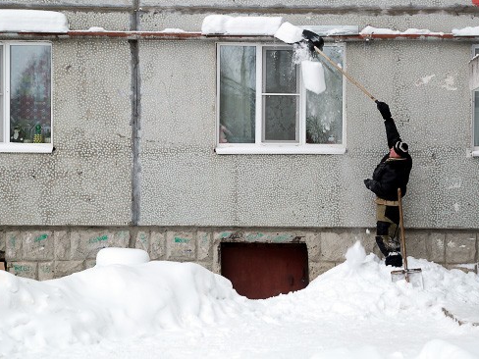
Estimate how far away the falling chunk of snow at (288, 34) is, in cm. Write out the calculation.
Edges: (278, 28), (301, 40)
Physical span ≈ 32.7 cm
Span in pixels = √((301 − 278)² + (40 − 28)²) = 26 px
Focal length ≈ 1610 px
Distance = focal length × physical span / span in pixels = 1610 × 32.7 / 26 = 2024.9 cm
